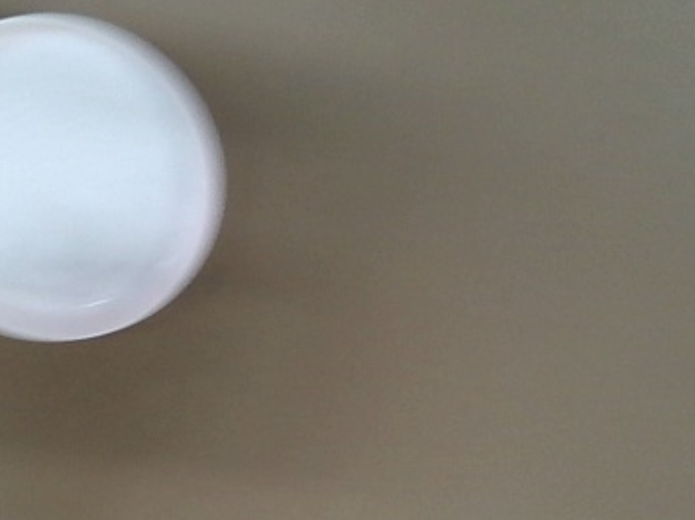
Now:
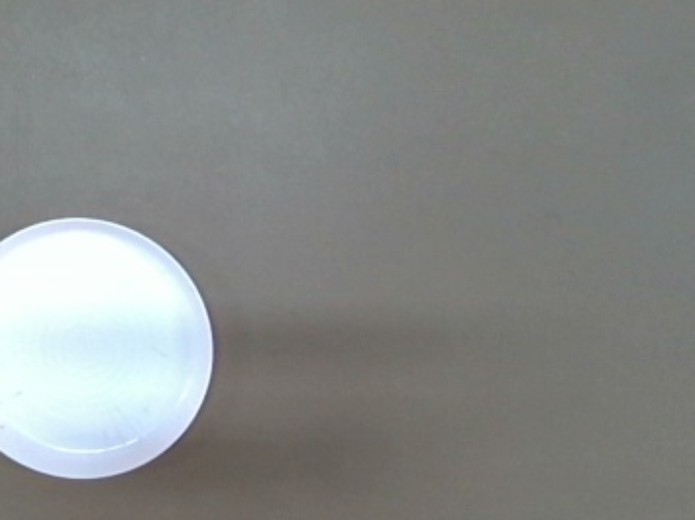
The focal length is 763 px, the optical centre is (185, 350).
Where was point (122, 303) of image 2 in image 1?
[112, 133]
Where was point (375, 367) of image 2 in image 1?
[397, 249]
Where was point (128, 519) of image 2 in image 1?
[89, 382]
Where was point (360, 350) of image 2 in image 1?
[384, 227]
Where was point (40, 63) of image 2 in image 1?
out of view
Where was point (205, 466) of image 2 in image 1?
[184, 334]
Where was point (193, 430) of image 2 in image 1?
[176, 294]
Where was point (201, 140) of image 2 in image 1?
out of view
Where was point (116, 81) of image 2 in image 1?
out of view
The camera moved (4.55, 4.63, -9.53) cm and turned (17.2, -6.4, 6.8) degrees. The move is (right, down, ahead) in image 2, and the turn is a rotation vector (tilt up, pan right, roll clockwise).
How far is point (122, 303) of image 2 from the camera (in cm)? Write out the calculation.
In image 1: (112, 133)
Lens distortion: small
Corrected for the turn = (112, 133) rotated by (-17.2, 6.4, -6.8) degrees = (188, 373)
Parallax in y = 373 - 303 = 70 px
Pixels from centre = 373 - 350 = 23 px
Depth = (focal length * move down - pixels from centre * move ahead) / parallax = (763 * 4.63 - 23 * (-9.53)) / 70 = (3532.69 - (-219.19)) / 70 = 3751.88 / 70 = 53.6 cm
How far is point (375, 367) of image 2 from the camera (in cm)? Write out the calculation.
In image 1: (397, 249)
Lens distortion: small
Corrected for the turn = (397, 249) rotated by (-17.2, 6.4, -6.8) degrees = (492, 449)
Parallax in x = 492 - 375 = 117 px
Pixels from centre = 492 - 185 = 307 px
Depth = (focal length * move right - pixels from centre * move ahead) / parallax = (763 * 4.55 - 307 * (-9.53)) / 117 = (3471.65 - (-2925.71)) / 117 = 6397.36 / 117 = 54.7 cm
